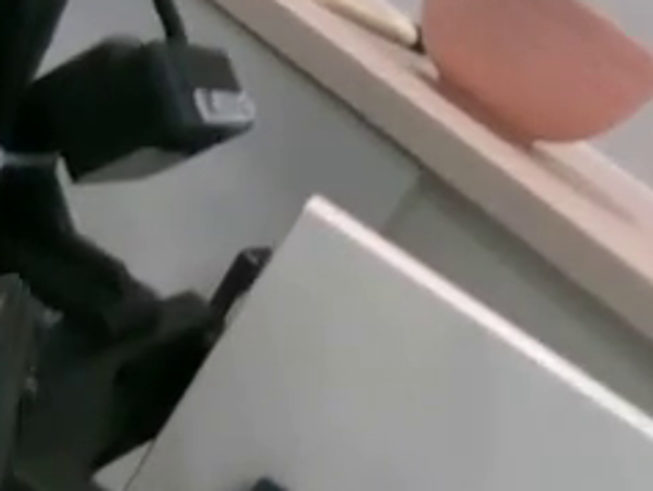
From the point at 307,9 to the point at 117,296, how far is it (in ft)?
0.797

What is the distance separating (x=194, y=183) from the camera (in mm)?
454

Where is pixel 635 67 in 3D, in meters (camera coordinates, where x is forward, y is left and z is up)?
(0.456, -0.152, 0.087)

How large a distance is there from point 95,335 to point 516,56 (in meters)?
0.287

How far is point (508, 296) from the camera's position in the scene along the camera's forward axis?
1.237 ft

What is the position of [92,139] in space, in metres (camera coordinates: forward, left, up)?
(0.227, 0.058, 0.026)

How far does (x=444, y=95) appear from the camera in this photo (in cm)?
48.7

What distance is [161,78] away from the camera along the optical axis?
21.6cm

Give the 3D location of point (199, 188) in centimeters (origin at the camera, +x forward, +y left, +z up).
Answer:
(45.2, 6.3, 2.8)

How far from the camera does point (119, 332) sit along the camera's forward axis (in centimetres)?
25.4

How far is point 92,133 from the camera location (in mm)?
227

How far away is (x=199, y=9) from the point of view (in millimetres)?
443

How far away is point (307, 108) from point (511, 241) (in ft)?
0.370

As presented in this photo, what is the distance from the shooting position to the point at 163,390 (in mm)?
274

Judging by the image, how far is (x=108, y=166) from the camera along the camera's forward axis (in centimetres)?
22.8
